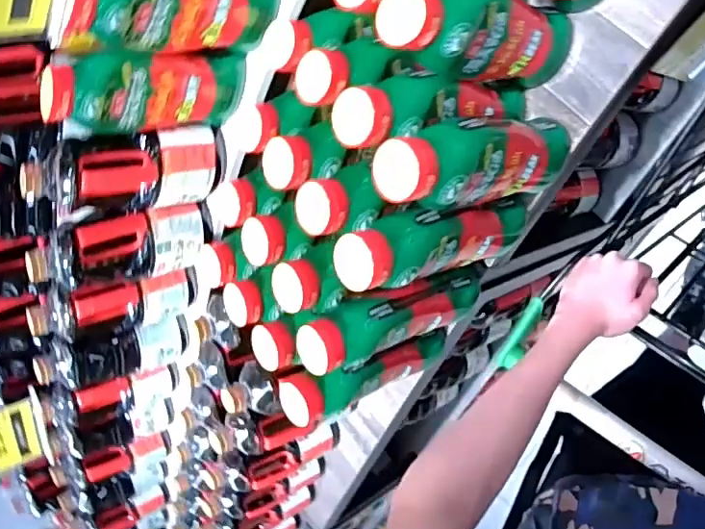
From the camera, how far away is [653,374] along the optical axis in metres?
0.840

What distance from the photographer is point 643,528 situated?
45.6 cm

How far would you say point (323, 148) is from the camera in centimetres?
61.1

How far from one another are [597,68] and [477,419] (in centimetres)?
38.5

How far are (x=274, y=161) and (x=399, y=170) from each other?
176 millimetres

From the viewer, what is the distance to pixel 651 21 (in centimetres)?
51.0

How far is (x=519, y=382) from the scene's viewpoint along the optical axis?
0.501m

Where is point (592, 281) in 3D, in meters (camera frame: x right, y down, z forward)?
(0.242, 0.017, 0.566)

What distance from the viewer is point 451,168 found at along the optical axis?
484mm

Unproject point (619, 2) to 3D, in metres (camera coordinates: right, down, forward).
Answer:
(0.260, -0.282, 0.533)

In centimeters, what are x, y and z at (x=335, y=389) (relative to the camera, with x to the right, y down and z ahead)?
(-2.4, 14.3, 68.8)

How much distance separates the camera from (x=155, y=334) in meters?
0.850

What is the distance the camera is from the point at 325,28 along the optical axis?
58.1 cm

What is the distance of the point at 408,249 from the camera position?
541mm
